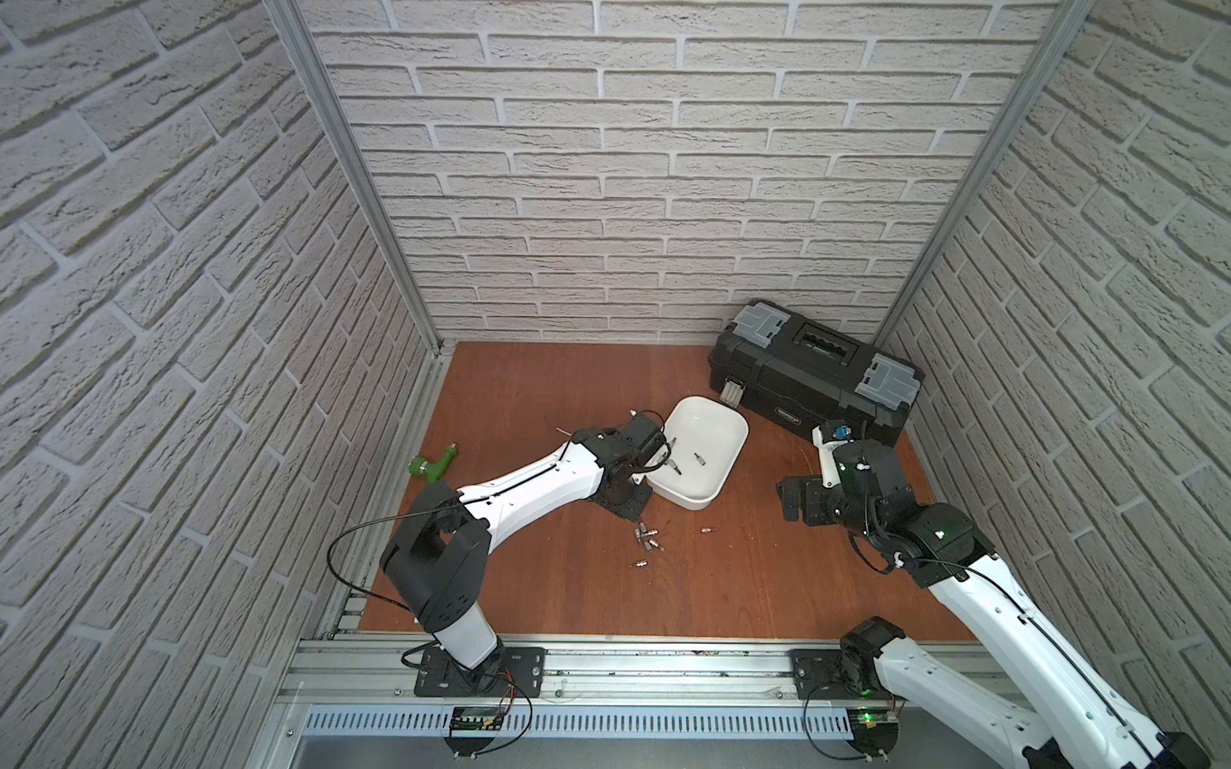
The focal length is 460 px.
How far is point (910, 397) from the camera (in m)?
0.904
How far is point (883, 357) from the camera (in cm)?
96.2
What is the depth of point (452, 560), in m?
0.440
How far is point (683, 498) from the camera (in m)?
0.882
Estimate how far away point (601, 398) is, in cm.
111.2
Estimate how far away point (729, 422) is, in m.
1.016
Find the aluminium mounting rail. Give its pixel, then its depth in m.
(577, 672), 0.766 m
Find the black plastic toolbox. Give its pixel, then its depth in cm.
(870, 395), 90.1 cm
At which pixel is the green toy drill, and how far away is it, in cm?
(436, 473), 97.2 cm
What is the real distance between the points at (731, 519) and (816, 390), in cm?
30.7
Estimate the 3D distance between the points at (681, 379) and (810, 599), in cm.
55.2
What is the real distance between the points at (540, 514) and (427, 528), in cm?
12.5
